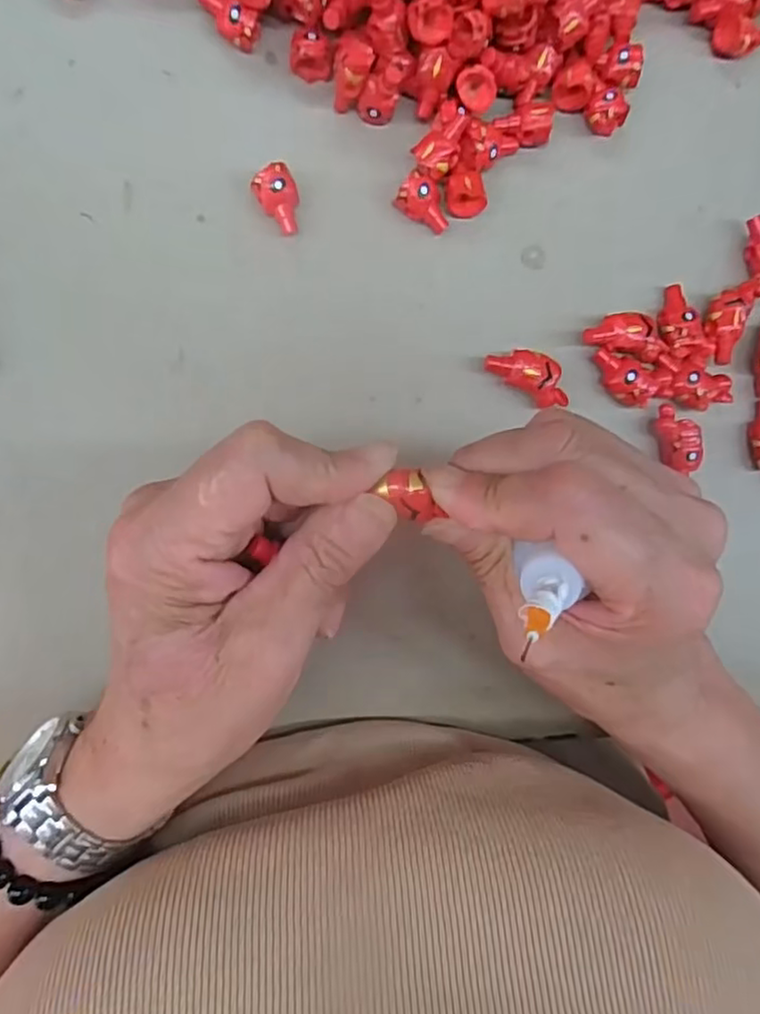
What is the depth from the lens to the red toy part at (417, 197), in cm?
27.7
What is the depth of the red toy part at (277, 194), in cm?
26.9
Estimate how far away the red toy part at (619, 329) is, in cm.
28.6
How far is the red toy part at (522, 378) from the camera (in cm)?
28.1
